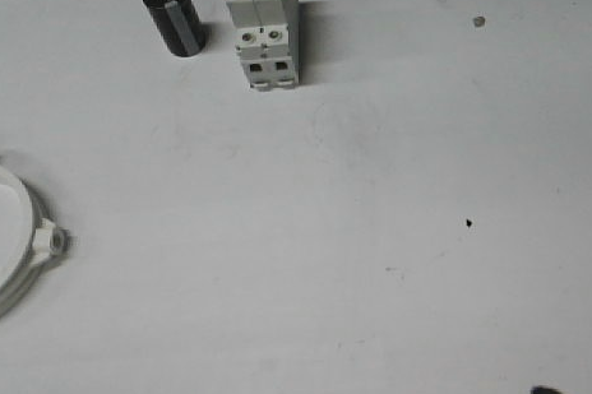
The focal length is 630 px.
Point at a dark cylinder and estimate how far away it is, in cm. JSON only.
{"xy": [172, 12], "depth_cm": 43.1}
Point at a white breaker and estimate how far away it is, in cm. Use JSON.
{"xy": [263, 7], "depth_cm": 40.2}
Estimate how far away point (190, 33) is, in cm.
45.2
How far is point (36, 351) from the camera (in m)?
0.381
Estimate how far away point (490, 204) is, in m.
0.398
